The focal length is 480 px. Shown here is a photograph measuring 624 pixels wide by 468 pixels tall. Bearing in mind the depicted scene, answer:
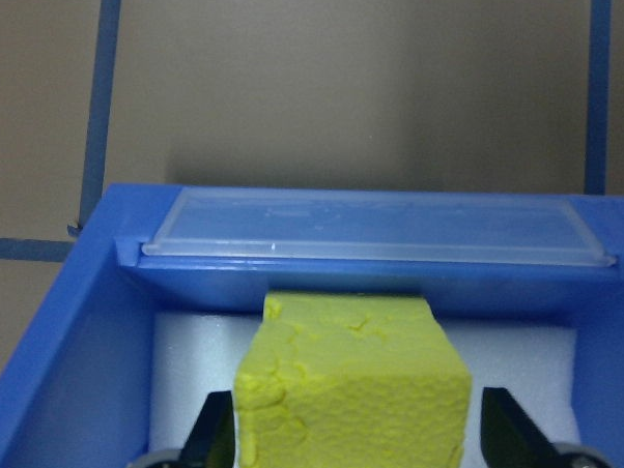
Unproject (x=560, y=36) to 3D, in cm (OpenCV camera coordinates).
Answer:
(12.0, -9.6, 23.0)

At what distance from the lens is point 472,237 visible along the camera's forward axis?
16.3 centimetres

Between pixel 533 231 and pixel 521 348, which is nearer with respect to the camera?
pixel 533 231

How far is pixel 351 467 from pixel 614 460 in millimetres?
104

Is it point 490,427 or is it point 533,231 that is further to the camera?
point 533,231

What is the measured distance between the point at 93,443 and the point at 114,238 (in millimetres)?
65

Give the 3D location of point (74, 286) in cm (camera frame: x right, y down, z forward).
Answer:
(-7.1, 1.6, 14.5)

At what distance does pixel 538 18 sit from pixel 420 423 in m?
0.20

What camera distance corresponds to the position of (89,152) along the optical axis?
0.23m

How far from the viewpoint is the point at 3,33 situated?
23.7 cm

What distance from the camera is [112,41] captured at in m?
0.24

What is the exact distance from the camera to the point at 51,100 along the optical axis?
0.772ft

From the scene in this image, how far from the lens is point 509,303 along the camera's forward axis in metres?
0.18

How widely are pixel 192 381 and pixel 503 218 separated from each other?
0.439 ft

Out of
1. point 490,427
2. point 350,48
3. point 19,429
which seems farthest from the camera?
point 350,48

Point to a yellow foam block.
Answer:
[352, 389]

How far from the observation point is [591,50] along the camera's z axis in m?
0.23

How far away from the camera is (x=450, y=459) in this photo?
0.410 feet
